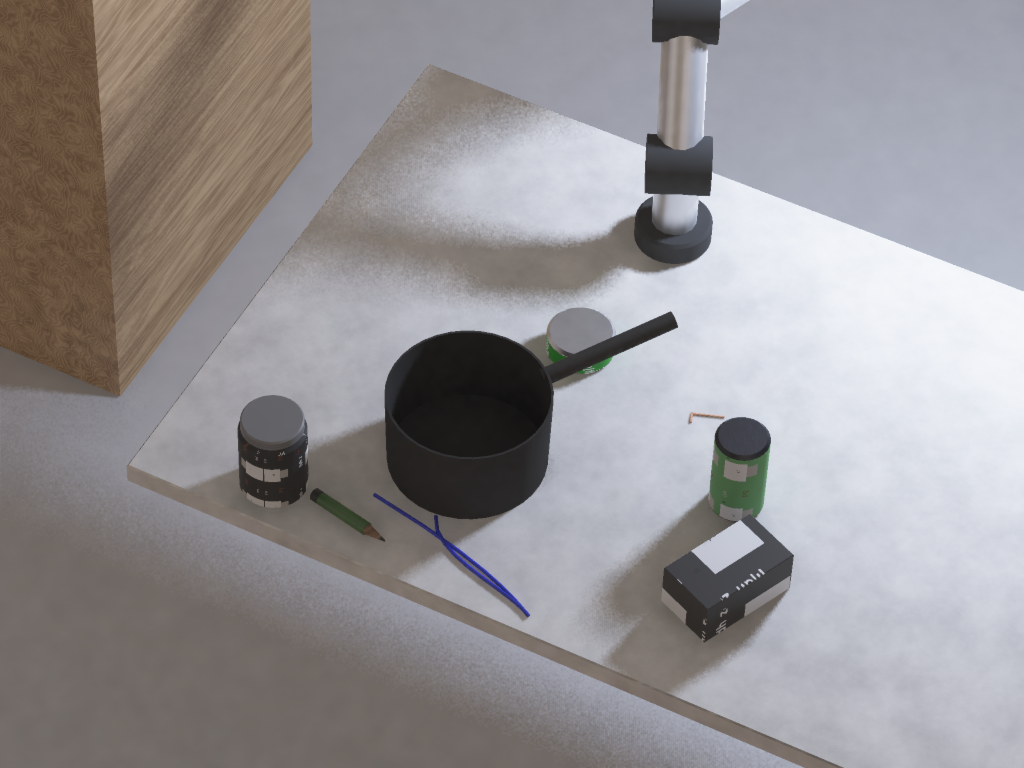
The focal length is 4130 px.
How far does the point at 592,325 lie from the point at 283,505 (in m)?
0.457

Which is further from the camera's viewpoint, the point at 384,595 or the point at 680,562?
the point at 384,595

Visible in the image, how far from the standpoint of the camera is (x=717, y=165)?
246.81 inches

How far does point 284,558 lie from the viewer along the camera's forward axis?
5.752 metres

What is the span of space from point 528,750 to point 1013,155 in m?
1.350

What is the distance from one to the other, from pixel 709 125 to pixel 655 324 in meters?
1.460

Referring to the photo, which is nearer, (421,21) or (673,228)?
(673,228)

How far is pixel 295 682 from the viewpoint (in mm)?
5613

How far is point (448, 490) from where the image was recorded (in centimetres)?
484.8

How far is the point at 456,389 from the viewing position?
4.999m

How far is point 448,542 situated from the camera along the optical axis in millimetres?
4857

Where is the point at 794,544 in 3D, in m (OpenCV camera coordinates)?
(0.334, 0.190, 4.874)

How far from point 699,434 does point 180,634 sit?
1003 mm

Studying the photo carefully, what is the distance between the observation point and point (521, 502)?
4.901 metres

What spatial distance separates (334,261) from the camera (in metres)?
5.150

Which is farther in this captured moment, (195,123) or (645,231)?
(195,123)

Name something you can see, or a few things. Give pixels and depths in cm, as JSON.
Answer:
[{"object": "pot", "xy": [480, 417], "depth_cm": 498.4}]

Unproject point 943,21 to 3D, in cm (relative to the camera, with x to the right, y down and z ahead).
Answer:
(67.8, -57.0, 648.6)
